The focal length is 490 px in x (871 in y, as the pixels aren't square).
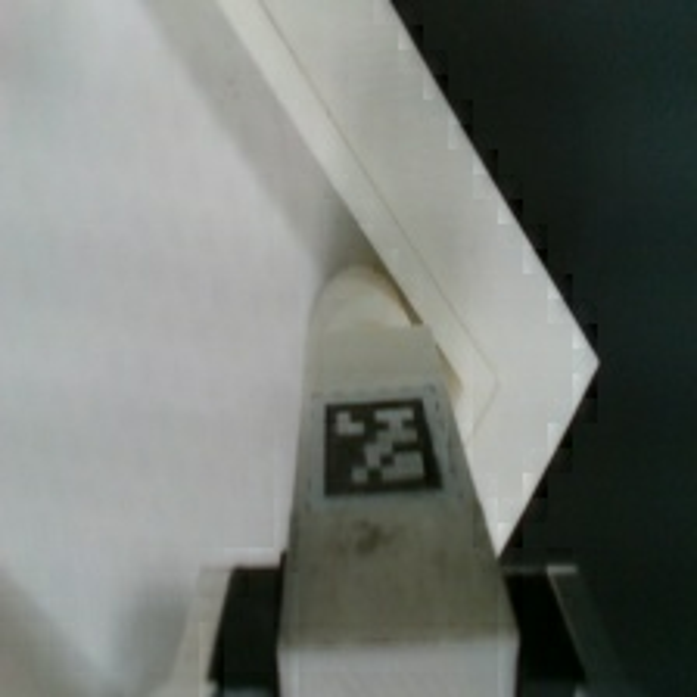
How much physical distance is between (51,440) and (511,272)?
0.458 ft

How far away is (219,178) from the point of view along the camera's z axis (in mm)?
144

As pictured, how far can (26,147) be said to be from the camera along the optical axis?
0.456 feet

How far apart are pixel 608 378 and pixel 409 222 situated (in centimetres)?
8.6

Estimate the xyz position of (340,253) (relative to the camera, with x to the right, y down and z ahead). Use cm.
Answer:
(-0.4, -1.5, 15.1)

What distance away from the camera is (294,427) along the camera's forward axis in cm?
15.9

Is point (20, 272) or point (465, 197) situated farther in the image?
point (20, 272)

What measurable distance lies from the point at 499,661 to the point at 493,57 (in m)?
0.114

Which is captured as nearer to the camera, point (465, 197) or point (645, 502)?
point (465, 197)

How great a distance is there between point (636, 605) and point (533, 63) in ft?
0.386

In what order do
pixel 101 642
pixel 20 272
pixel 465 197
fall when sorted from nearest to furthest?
pixel 465 197, pixel 20 272, pixel 101 642

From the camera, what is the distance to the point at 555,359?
0.437 feet

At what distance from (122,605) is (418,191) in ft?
0.403

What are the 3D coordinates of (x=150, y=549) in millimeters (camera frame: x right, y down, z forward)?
(-66, 38, 161)

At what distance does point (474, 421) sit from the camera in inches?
5.28

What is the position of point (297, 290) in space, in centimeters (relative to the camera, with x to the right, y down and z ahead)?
(-1.7, -0.9, 15.1)

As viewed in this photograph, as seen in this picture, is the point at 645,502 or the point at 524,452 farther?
the point at 645,502

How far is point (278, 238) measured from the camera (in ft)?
0.487

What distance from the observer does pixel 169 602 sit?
6.47 inches

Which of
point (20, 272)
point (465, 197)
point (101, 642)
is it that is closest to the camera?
point (465, 197)

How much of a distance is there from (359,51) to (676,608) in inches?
6.53

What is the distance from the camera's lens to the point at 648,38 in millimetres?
150

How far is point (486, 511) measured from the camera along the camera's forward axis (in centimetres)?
13.8
